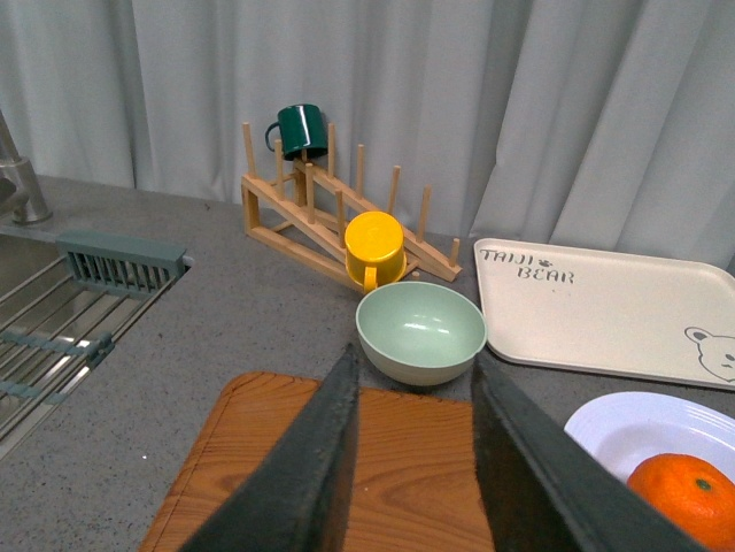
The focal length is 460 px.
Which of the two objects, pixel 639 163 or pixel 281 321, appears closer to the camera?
pixel 281 321

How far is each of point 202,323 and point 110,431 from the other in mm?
162

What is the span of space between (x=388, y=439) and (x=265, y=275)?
1.052ft

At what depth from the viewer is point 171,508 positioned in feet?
1.140

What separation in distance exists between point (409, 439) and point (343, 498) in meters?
0.345

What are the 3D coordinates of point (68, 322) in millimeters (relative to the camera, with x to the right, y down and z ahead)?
(-408, 53, 621)

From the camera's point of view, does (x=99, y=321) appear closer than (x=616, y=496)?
No

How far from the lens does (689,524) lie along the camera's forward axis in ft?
1.034

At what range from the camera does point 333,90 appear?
67.9 centimetres

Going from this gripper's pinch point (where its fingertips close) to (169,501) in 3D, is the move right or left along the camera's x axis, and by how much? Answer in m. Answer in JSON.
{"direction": "left", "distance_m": 0.163}

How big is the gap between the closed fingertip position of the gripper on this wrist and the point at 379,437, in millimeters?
332

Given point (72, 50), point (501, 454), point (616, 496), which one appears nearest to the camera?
point (616, 496)

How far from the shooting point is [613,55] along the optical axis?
592 millimetres

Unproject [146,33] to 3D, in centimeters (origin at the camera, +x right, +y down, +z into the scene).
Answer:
(-32.9, -37.2, 67.8)

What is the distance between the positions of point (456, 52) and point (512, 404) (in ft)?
2.052

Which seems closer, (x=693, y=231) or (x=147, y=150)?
(x=693, y=231)

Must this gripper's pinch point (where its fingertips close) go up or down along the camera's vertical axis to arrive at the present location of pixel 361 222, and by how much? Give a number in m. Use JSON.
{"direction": "up", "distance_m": 0.089}

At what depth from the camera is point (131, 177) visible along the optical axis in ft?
2.773

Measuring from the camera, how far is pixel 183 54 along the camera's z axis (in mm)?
690

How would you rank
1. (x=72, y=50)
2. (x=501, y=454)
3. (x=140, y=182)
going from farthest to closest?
(x=140, y=182) → (x=72, y=50) → (x=501, y=454)

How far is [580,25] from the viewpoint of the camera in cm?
57.0

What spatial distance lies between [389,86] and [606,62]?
0.289m

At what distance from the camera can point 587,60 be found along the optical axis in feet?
1.959

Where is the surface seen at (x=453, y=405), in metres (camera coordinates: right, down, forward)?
(0.084, 0.119, 0.448)

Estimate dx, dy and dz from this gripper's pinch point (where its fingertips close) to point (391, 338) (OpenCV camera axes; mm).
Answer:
(17, 45, 424)

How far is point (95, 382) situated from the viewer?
18.18 inches

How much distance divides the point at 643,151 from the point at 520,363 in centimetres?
36.1
